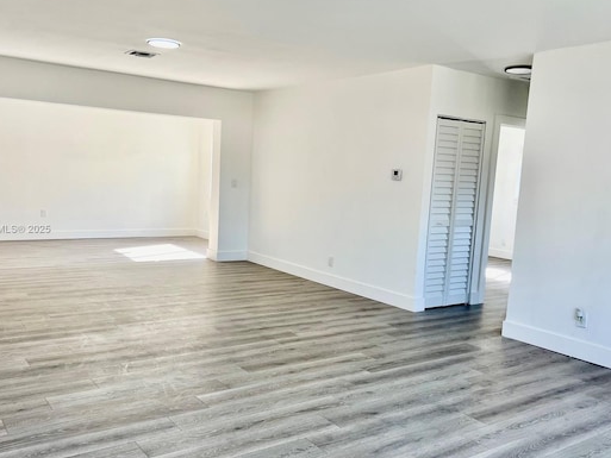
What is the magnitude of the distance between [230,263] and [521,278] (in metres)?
4.04

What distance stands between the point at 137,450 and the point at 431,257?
3.61 meters

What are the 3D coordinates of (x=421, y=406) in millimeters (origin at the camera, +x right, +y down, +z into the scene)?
(660, 1018, 3099)

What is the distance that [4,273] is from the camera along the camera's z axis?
6.01 meters

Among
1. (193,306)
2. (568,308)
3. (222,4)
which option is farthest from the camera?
(193,306)

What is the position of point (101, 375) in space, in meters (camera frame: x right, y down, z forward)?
(-1.27, 0.91, 3.26)

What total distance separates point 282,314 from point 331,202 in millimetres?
1742

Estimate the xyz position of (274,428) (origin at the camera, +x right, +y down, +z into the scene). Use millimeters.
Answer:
(-159, 1018, 2711)

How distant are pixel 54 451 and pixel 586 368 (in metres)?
3.51

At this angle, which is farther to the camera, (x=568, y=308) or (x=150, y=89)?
(x=150, y=89)

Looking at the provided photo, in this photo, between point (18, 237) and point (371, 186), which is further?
point (18, 237)

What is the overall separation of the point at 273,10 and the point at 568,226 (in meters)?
2.71

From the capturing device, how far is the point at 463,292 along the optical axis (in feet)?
18.7

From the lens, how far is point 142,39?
437cm

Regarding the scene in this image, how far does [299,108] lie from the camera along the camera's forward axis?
6.66 m

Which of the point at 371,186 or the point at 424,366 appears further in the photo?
the point at 371,186

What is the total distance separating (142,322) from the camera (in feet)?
14.4

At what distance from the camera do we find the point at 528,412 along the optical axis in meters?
3.12

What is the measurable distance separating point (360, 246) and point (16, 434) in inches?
155

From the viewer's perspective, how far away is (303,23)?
12.0 feet

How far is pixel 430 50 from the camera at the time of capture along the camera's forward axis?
172 inches

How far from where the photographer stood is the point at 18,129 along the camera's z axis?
8.35 meters

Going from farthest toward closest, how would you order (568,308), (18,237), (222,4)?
(18,237) → (568,308) → (222,4)
